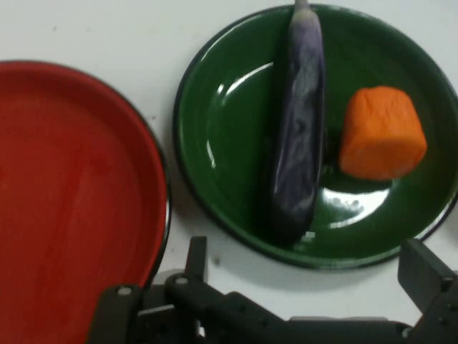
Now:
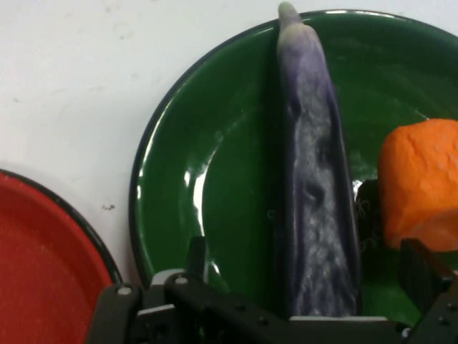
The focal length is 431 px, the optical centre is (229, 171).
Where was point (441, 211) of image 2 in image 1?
[375, 141]
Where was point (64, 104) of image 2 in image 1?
[124, 40]
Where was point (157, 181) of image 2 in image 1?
[193, 101]
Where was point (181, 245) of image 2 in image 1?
[202, 148]
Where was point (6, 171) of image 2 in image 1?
[89, 75]
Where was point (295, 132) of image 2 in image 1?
[293, 82]
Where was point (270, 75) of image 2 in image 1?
[280, 44]
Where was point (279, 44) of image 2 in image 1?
[292, 22]
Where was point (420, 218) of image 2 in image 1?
[362, 145]
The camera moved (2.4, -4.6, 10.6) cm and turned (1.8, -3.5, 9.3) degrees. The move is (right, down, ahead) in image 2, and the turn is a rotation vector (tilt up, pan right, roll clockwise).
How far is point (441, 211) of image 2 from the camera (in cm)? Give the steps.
Same point in image 1: (375, 141)
Lens distortion: small
With the camera's turn undone = (375, 141) rotated by (-1.8, 3.5, -9.3) degrees = (399, 128)
Parallax in y = 128 − 211 = -83 px
Pixels from centre = 128 − 171 = -43 px
Depth = (focal length × move down − pixels from centre × move ahead) / parallax = (431 × (-4.6) − (-43) × 10.6) / (-83) = (-1982.6 − (-455.8)) / (-83) = -1526.8 / (-83) = 18.4 cm
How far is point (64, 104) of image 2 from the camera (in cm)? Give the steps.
Same point in image 1: (124, 40)
Lens distortion: small
With the camera's turn undone = (124, 40) rotated by (-1.8, 3.5, -9.3) degrees = (134, 72)
Parallax in x = 134 − 64 = 70 px
Pixels from centre = 134 − 229 = -95 px
Depth = (focal length × move right − pixels from centre × move ahead) / parallax = (431 × 2.4 − (-95) × 10.6) / 70 = (1034.4 − (-1007)) / 70 = 2041.4 / 70 = 29.2 cm
